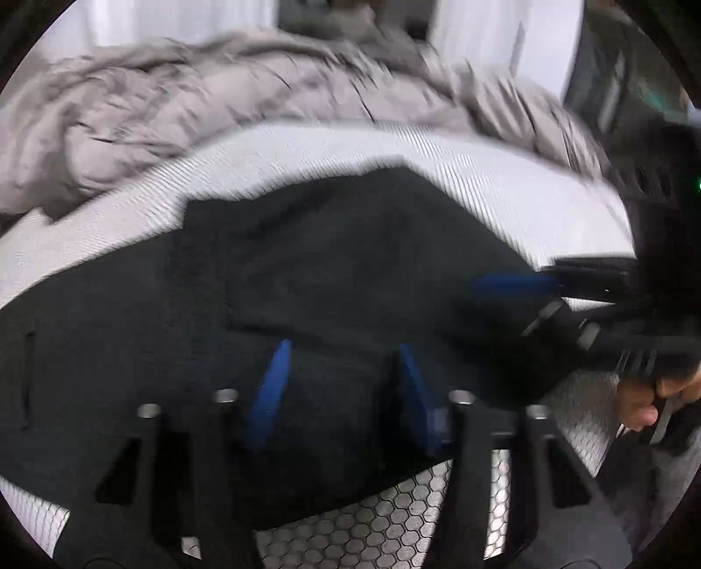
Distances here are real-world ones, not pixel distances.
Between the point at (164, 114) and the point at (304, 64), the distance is 35.6 centimeters.
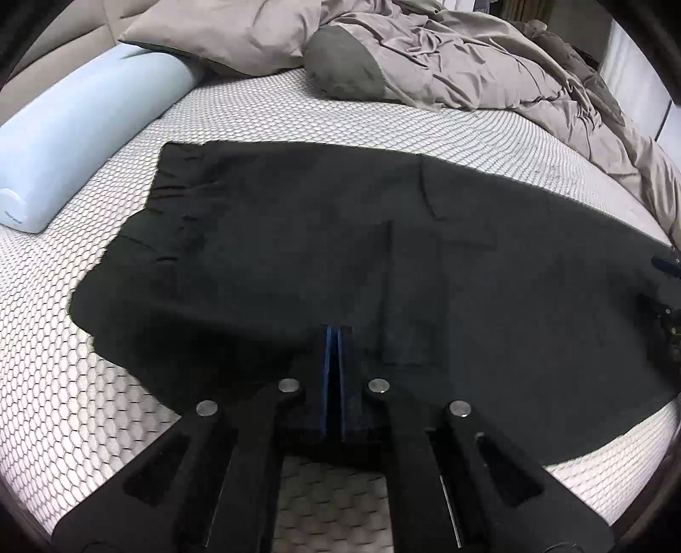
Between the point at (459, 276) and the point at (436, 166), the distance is 11.8 centimeters.
